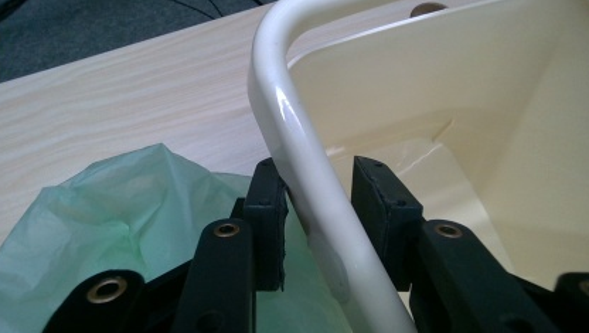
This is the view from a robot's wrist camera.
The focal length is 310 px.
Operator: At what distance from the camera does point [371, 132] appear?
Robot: 22.7 cm
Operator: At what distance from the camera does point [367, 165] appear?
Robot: 9.4 cm
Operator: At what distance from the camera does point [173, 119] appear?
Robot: 27.9 cm
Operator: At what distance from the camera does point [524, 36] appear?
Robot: 15.7 cm
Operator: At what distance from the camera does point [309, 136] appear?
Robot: 7.7 cm
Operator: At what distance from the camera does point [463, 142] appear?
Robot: 23.9 cm
